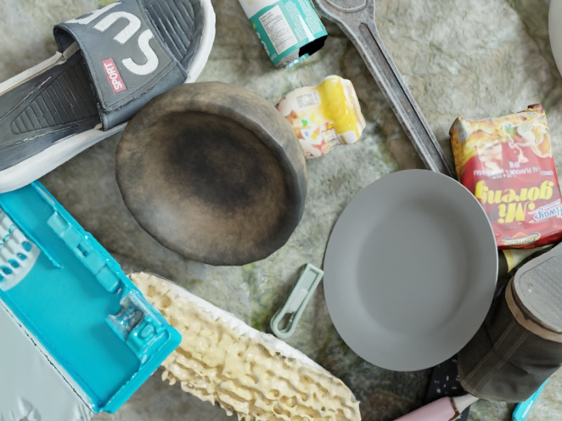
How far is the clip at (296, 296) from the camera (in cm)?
73.6
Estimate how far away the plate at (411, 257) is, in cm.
69.1
